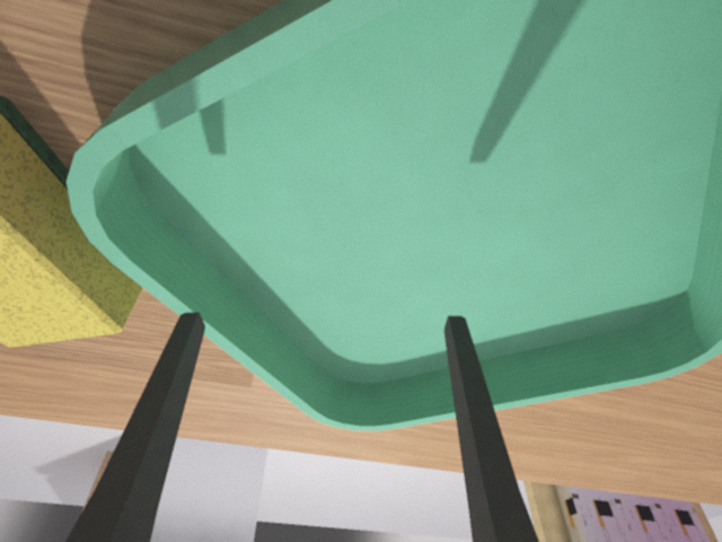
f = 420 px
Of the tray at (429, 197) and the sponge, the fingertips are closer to the tray.
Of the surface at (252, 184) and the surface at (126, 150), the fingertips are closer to the surface at (252, 184).
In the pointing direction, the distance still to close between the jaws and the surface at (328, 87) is 4.5 cm.
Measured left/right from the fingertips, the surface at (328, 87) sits 0.3 cm to the right.
